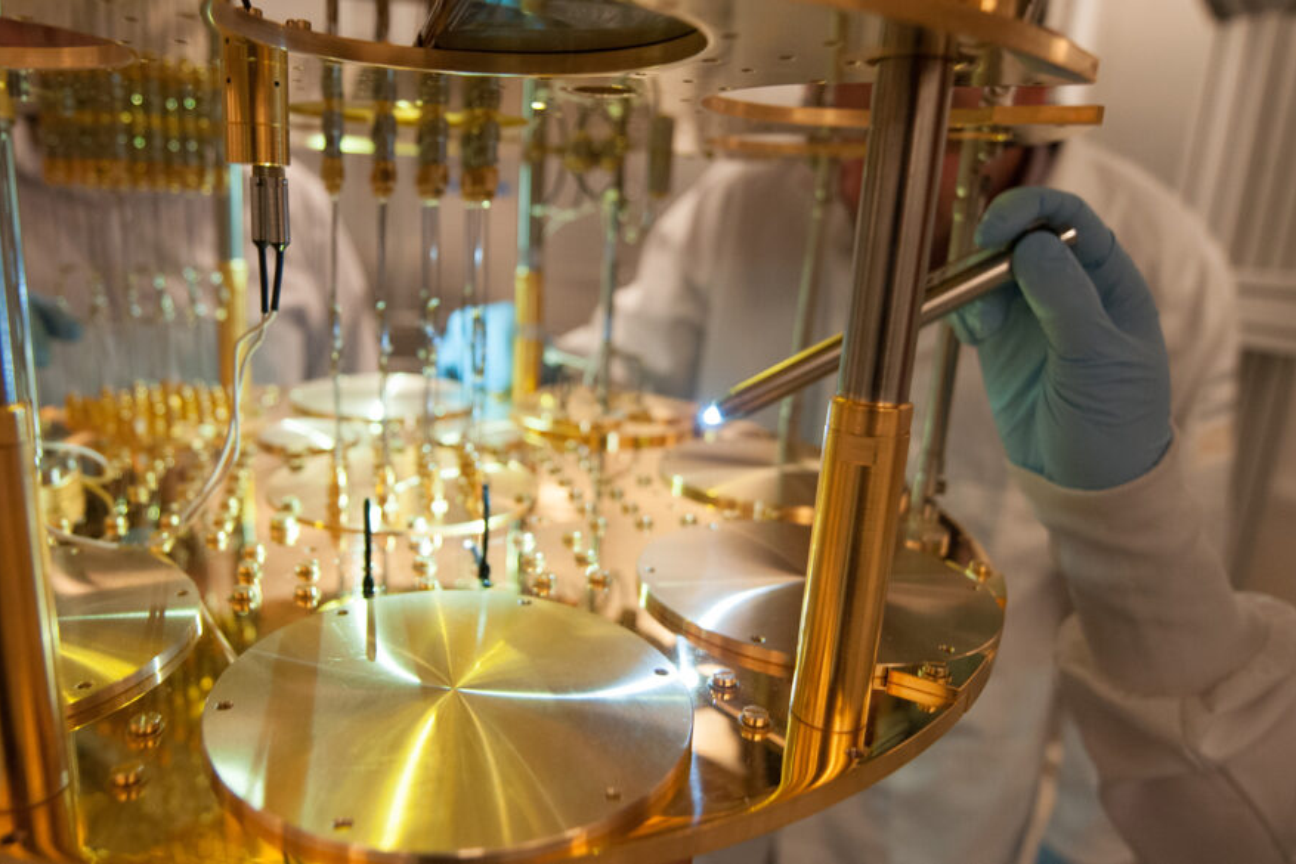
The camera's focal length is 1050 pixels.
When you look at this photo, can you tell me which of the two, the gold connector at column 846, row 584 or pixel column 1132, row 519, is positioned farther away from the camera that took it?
Pixel column 1132, row 519.
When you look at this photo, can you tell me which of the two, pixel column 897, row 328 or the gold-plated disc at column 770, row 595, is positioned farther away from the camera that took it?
The gold-plated disc at column 770, row 595.
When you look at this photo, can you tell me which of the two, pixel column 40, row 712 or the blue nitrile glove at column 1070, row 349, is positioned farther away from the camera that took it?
The blue nitrile glove at column 1070, row 349.
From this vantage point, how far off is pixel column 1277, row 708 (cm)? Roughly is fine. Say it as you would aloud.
Fifty-nine centimetres.
